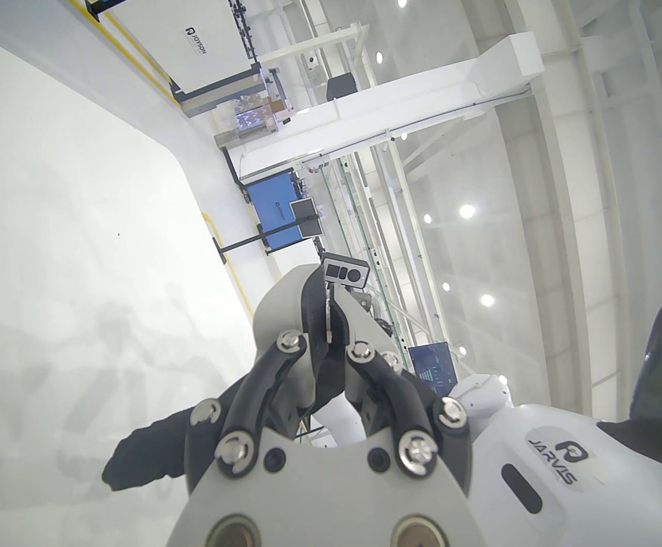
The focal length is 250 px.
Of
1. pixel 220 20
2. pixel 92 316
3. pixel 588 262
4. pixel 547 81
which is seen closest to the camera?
pixel 92 316

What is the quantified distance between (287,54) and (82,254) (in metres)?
5.621

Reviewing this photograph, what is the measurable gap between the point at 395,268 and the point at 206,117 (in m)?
5.160

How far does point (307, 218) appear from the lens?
2666 mm

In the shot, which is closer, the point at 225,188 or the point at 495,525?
the point at 495,525

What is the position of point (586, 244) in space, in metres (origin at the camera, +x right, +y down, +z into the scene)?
(3.771, -0.450, 3.466)

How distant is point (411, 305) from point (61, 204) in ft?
22.735

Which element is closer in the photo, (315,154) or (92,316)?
(92,316)

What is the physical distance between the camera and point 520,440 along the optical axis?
0.322 metres

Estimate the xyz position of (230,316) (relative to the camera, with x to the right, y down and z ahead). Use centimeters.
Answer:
(-25.0, 10.9, 61.1)

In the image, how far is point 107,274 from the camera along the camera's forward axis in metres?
0.291

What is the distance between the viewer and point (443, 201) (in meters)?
5.286

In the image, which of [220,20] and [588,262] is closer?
[220,20]

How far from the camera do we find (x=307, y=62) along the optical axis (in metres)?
4.750

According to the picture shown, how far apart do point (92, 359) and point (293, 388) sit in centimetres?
27.0

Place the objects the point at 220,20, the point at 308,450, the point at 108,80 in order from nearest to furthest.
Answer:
1. the point at 308,450
2. the point at 108,80
3. the point at 220,20

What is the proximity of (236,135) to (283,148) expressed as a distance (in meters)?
0.811

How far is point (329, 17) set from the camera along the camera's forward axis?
485.0 cm

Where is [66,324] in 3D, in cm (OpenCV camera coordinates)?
(-25.5, 4.8, 21.9)

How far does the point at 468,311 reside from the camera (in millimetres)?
5593

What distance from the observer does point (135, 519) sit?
19.7cm

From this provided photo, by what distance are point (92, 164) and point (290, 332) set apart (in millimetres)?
434

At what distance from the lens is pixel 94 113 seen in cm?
36.6
